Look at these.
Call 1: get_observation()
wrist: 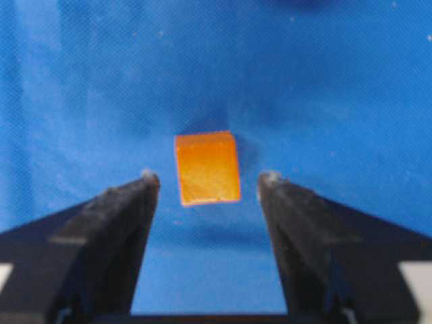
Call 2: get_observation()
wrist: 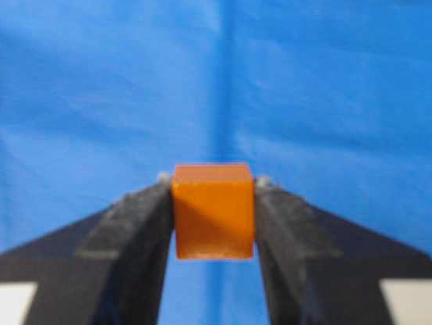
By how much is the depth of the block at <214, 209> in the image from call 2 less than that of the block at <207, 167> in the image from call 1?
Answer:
0.031 m
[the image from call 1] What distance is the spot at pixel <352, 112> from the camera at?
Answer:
about 0.203 m
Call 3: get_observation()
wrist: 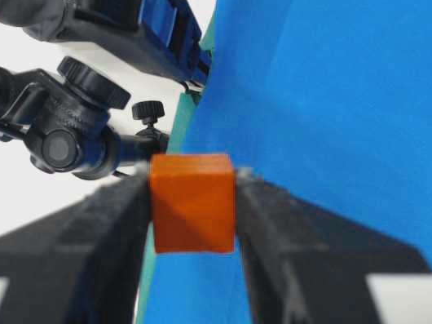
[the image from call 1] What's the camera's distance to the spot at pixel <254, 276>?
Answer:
about 0.218 m
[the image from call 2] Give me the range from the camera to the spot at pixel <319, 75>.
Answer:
about 0.380 m
